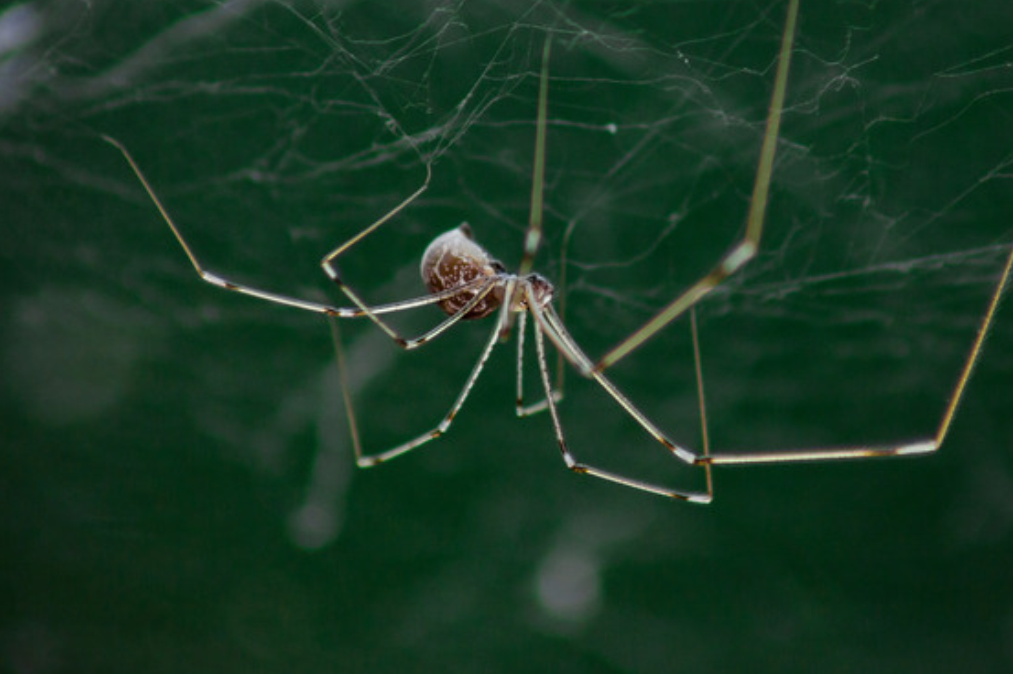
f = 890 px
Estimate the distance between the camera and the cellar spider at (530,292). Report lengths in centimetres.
4.3 cm.
